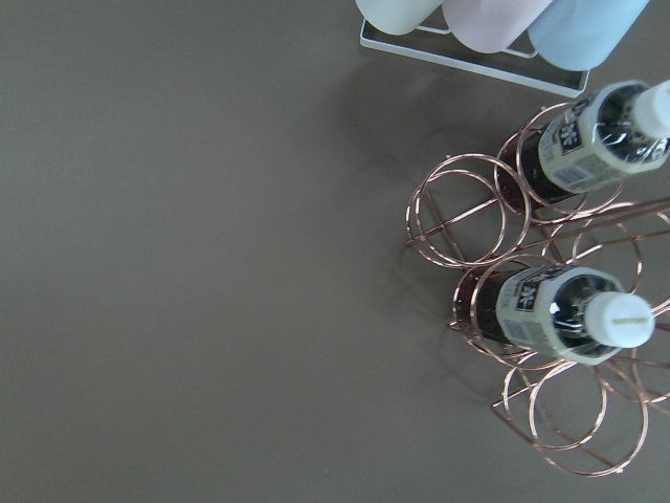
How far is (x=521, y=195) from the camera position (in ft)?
1.560

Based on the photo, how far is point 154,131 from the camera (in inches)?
20.16

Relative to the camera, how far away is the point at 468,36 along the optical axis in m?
0.392

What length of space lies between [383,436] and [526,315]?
226 mm

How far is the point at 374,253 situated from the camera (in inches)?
20.31

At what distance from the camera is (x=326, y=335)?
508 millimetres

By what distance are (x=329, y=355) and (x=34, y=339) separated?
0.982 feet

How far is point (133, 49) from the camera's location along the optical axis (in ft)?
1.693

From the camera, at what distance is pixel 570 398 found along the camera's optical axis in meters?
0.515

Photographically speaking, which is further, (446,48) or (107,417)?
(446,48)

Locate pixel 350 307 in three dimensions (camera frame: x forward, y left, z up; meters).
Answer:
(0.511, -0.015, -0.056)

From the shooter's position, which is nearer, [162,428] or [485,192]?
[162,428]

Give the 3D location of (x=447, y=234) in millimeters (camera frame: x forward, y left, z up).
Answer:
(520, -120, 22)

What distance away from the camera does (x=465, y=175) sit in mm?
526

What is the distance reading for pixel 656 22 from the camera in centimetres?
54.6

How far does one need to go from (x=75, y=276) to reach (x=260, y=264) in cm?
18.7

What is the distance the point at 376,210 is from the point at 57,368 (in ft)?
1.194

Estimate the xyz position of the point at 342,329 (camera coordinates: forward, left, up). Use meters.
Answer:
(0.509, -0.008, -0.079)

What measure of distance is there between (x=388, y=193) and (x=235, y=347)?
0.749 feet

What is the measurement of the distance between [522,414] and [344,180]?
1.016 ft
